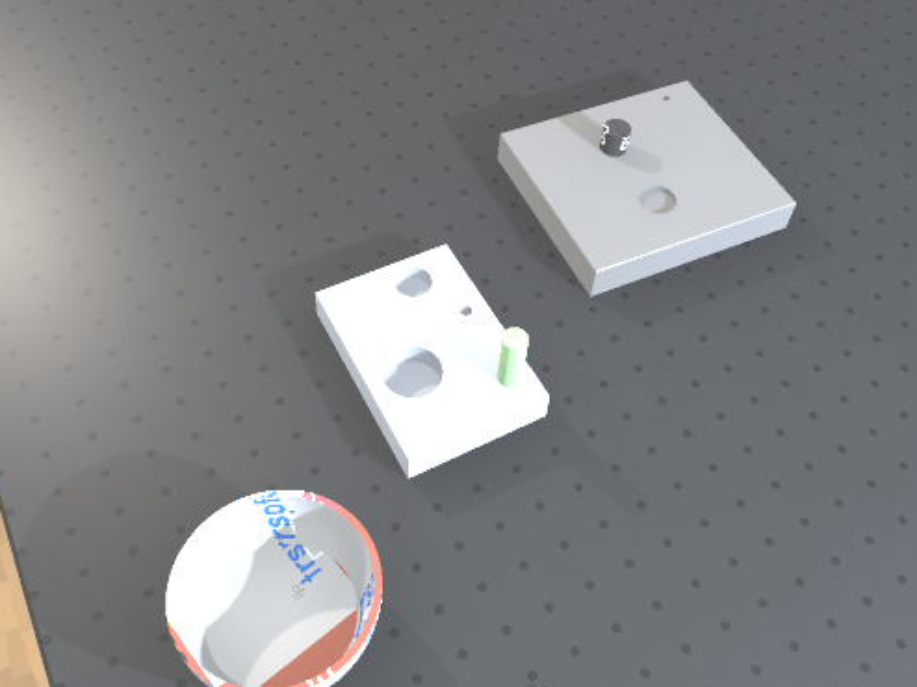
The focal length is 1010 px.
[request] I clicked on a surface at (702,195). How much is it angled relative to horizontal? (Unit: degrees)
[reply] 0 degrees
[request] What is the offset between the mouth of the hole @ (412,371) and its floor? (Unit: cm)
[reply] 1.2 cm
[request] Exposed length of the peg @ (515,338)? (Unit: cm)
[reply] 2.9 cm
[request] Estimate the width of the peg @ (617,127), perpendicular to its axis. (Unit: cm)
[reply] 1.4 cm
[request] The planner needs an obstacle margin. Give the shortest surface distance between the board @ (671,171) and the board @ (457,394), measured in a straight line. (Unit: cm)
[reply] 5.4 cm
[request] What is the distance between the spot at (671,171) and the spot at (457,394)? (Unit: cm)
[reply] 17.6 cm
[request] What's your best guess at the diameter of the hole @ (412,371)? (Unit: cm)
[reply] 2.7 cm
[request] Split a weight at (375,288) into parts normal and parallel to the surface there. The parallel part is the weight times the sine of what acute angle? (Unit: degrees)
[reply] 0 degrees
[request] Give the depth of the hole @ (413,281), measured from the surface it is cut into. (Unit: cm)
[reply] 0.8 cm
